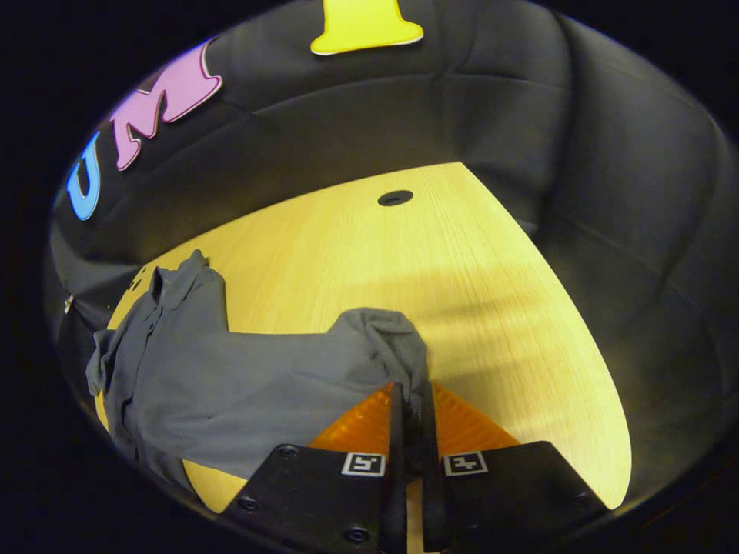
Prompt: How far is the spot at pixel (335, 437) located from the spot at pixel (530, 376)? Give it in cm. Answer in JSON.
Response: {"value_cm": 12.6}

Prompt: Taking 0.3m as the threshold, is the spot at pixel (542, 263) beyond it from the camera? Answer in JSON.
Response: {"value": false}

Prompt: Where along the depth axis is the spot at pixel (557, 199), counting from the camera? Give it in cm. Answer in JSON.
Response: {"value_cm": 33.0}

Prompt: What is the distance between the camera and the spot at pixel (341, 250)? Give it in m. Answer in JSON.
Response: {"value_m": 0.291}

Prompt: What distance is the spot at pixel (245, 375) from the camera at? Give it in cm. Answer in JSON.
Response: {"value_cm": 18.7}

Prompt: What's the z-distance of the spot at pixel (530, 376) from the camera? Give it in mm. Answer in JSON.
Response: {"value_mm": 124}

